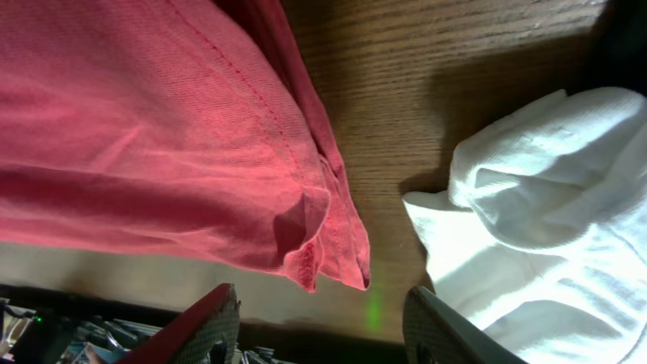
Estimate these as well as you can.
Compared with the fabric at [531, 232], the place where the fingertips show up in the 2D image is lower.
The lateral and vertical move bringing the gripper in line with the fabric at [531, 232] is 2.4 inches right and 0.7 inches up.
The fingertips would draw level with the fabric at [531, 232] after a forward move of 0.3 inches.
